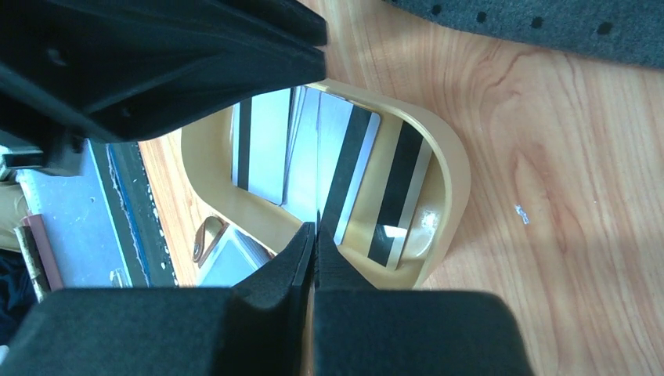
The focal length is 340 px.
Give me the depth of the oval tan tray at 454,172. A rough figure will do.

approximately 14 cm

What's the z-distance of the surface at 228,160 from the camera? A rough figure will do.

approximately 26 cm

Need depth of the surface at 39,166 from the camera. A rough figure will do.

approximately 11 cm

Can you tell me which is farther away, the surface at 52,237 or the surface at 45,71?

the surface at 52,237

Give me the range from the camera to the surface at 61,206. A rough figure will do.

approximately 58 cm

